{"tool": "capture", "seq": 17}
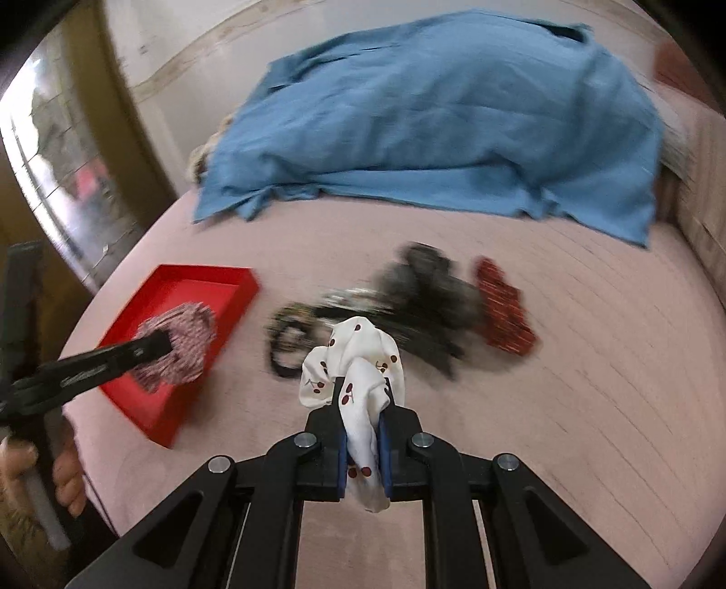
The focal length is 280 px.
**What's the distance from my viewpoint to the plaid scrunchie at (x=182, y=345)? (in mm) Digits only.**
195

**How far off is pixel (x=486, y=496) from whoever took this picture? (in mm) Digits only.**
62

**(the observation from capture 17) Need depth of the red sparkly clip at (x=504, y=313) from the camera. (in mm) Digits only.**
205

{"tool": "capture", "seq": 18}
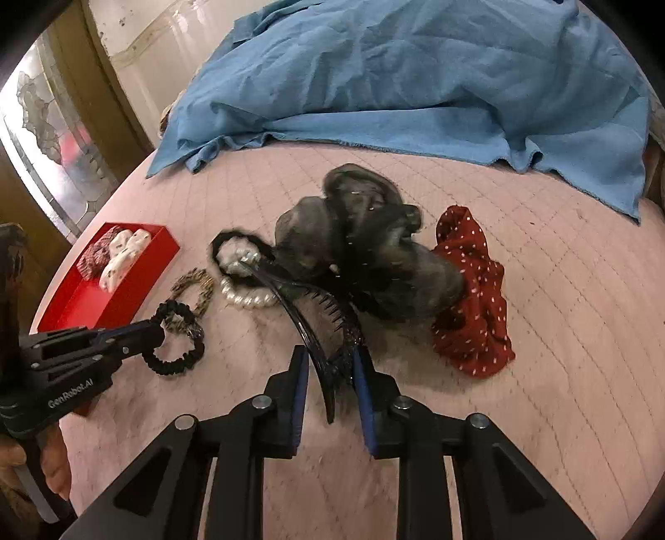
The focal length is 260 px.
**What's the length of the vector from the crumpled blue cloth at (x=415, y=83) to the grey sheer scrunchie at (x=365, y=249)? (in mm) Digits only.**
306

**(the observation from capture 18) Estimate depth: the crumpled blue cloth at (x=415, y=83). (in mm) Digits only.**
246

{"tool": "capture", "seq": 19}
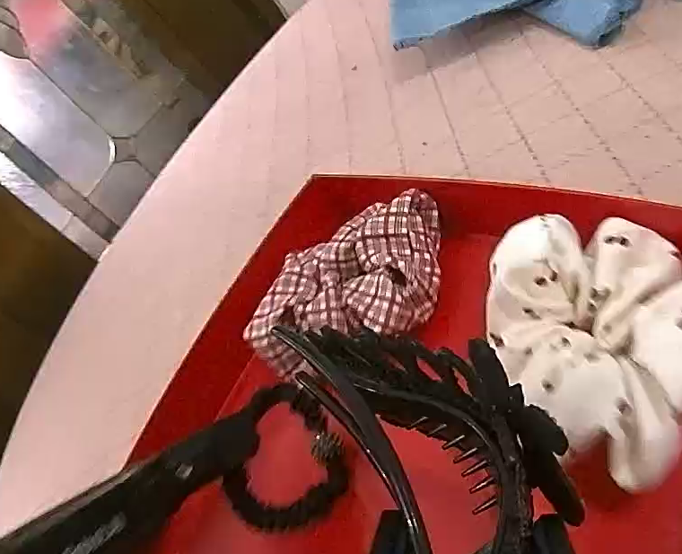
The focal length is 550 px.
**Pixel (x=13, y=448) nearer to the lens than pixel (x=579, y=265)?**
No

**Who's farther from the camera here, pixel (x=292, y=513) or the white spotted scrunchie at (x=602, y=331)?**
pixel (x=292, y=513)

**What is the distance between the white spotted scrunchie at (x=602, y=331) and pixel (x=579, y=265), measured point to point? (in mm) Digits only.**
22

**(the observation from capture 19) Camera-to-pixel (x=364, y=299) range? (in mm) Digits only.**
218

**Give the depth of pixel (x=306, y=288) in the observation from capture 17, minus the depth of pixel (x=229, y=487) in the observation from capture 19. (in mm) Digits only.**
136

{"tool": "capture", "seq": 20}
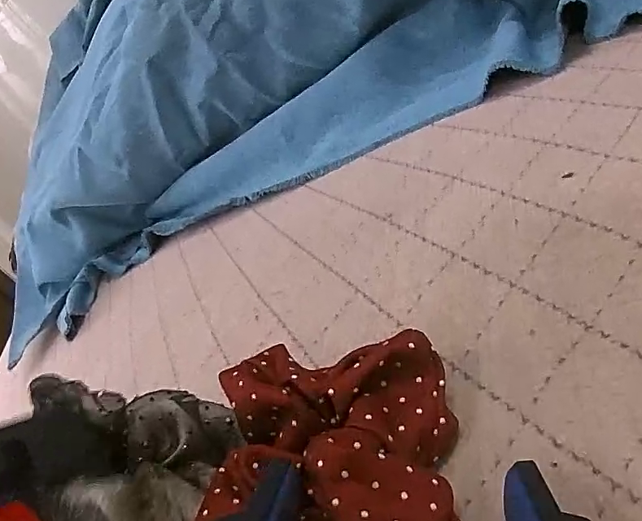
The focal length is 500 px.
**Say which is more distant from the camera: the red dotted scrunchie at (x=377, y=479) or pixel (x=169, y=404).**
pixel (x=169, y=404)

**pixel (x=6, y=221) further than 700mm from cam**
Yes

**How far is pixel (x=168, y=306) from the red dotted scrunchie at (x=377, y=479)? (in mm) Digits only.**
275

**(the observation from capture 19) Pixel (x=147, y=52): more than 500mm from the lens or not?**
Yes

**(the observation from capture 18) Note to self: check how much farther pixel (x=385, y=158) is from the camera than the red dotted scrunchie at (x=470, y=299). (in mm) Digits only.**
167

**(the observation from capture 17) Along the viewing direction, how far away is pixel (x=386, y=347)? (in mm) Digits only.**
130

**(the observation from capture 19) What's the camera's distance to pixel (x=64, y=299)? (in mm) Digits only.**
864

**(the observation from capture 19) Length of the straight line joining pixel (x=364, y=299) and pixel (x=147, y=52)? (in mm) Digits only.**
886

